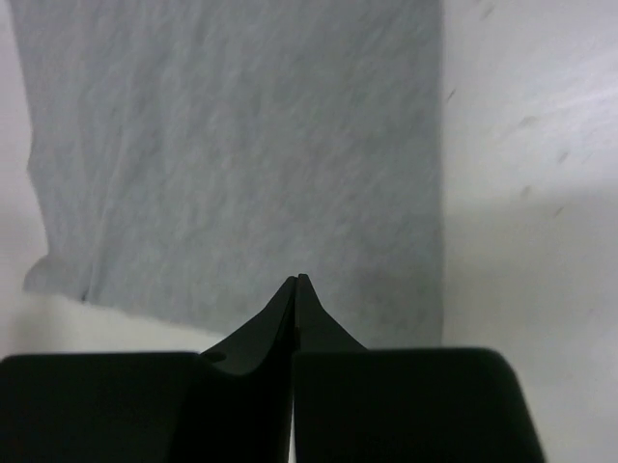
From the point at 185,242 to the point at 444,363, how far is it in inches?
10.89

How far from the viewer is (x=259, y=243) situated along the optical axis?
249 mm

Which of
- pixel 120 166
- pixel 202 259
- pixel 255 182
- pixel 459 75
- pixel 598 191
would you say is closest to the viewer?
pixel 598 191

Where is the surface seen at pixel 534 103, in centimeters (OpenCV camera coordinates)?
(9.4, -5.5, 15.8)

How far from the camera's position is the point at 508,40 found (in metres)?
0.160

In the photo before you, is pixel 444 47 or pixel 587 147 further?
pixel 444 47

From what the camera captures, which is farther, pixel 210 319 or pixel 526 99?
pixel 210 319

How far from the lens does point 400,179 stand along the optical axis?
0.193 meters

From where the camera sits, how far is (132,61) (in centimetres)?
29.5

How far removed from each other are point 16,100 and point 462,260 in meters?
0.484

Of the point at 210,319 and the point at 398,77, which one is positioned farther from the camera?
the point at 210,319

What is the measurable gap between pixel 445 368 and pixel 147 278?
0.327m

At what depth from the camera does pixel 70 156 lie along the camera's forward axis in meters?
0.365

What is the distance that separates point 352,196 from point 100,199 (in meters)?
0.255

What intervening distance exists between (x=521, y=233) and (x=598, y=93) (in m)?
0.061

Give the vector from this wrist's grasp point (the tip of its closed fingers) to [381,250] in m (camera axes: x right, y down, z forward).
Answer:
(0.043, -0.011, 0.054)

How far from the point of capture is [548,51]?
0.501 feet

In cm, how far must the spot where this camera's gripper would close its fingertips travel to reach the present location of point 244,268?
11.6

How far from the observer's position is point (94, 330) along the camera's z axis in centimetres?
38.4

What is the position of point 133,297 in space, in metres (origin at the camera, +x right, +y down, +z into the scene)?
(-0.158, 0.056, 0.337)

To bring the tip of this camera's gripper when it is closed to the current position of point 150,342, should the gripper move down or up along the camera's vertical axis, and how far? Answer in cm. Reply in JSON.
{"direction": "down", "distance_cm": 7.6}

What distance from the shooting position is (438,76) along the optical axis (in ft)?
0.579

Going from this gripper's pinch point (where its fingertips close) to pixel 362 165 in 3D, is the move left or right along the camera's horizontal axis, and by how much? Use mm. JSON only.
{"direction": "right", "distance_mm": 33}

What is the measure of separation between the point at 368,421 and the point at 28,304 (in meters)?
0.567

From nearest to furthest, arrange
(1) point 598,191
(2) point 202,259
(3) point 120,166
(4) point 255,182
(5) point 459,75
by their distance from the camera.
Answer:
(1) point 598,191 → (5) point 459,75 → (4) point 255,182 → (2) point 202,259 → (3) point 120,166

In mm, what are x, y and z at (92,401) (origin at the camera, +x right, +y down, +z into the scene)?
(-18, 14, 32)

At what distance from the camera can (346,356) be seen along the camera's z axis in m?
0.034
